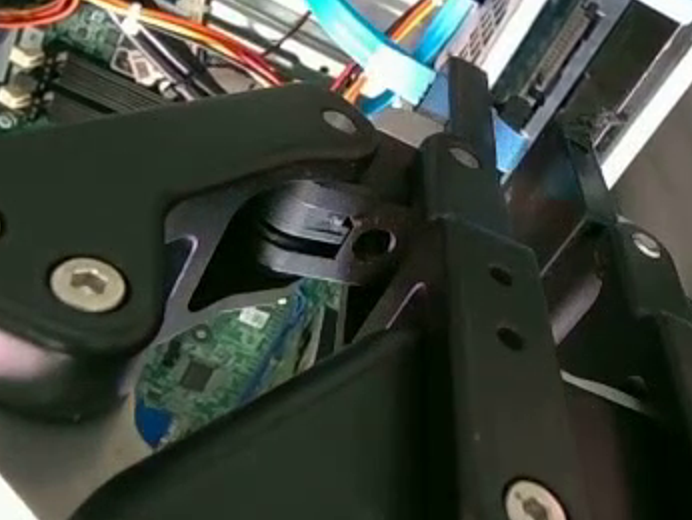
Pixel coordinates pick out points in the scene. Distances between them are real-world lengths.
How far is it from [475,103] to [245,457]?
0.089 meters

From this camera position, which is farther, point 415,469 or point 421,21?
point 421,21

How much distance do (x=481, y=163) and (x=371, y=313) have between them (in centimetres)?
2.9

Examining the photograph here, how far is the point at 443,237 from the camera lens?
0.313ft

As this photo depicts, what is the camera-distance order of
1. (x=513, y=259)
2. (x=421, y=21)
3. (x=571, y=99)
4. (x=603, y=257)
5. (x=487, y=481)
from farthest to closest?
(x=421, y=21), (x=571, y=99), (x=603, y=257), (x=513, y=259), (x=487, y=481)

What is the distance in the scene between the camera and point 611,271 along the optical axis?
0.377ft

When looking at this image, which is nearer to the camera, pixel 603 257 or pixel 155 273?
pixel 155 273

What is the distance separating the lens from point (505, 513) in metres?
0.064

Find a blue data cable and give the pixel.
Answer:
(333, 7)

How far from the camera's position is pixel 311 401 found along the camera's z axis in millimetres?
76

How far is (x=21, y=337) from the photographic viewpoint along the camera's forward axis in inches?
2.69

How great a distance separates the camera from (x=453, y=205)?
4.27 inches

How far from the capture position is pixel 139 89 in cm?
34.0

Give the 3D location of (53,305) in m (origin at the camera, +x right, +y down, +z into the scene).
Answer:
(-0.024, 0.004, 0.070)

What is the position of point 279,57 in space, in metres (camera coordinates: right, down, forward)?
(-0.029, -0.089, 0.345)

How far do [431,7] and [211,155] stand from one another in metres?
0.184

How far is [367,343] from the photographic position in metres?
0.086

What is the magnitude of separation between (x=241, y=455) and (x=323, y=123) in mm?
53
